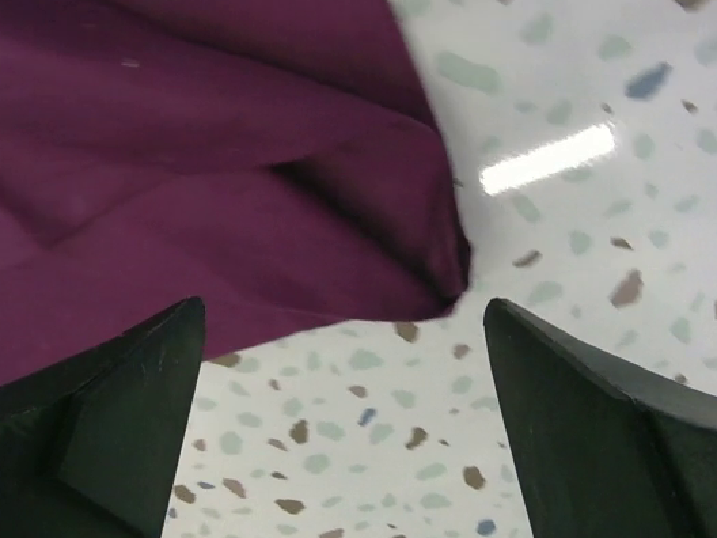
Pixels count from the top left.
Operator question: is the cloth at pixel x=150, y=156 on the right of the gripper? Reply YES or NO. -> NO
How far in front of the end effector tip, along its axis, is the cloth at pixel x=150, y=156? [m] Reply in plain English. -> Moving straight along its axis, the tool tip reaches the level of the cloth at pixel x=150, y=156 after 0.111 m.
